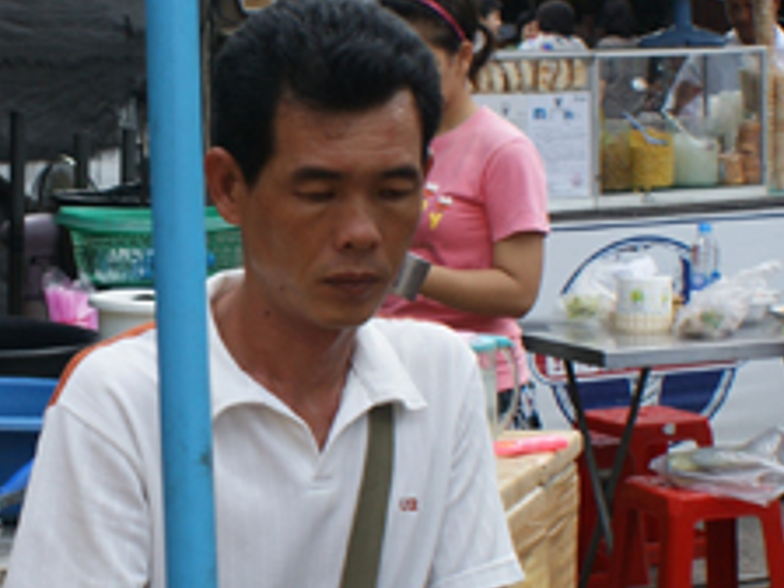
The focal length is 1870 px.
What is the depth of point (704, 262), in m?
8.227
